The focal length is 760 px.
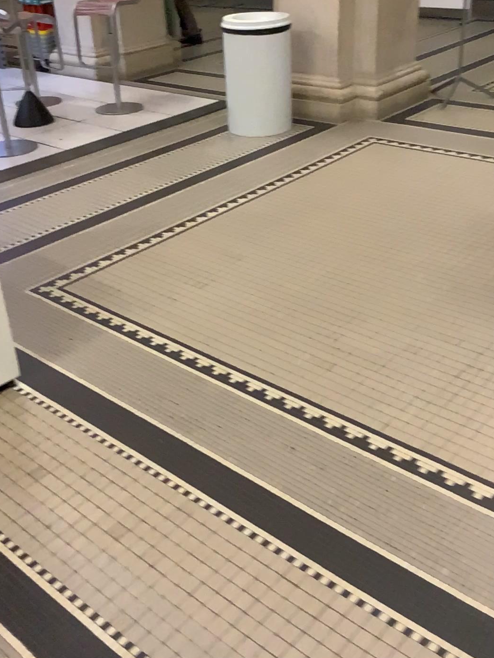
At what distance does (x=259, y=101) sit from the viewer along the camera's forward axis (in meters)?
4.88

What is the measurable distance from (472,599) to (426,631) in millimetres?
146

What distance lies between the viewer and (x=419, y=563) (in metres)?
1.86

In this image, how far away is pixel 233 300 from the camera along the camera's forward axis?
3.06 m

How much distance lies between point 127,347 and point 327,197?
1.68 m

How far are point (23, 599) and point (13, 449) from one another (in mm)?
592

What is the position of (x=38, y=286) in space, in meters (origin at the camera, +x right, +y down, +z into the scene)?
(-0.90, -0.18, 3.25)

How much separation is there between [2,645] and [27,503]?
0.46 meters

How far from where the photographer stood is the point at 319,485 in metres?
2.11

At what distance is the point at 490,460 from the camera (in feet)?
7.08

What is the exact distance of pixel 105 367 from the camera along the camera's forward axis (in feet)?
8.79

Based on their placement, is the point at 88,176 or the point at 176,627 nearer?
the point at 176,627

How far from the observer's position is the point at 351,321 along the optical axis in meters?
2.87

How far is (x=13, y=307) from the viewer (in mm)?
3093

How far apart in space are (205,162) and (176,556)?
316cm

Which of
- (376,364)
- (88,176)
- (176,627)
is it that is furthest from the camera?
(88,176)

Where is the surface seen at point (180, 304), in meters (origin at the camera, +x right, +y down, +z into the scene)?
(-0.27, -0.10, 3.05)

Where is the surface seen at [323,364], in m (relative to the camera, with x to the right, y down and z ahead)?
(0.26, 0.12, 2.63)

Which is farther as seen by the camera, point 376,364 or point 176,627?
point 376,364

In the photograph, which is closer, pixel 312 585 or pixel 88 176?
pixel 312 585

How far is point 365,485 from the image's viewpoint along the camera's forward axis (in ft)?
6.92

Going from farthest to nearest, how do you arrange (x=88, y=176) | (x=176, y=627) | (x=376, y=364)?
(x=88, y=176) → (x=376, y=364) → (x=176, y=627)

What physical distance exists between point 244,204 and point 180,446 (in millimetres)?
1998
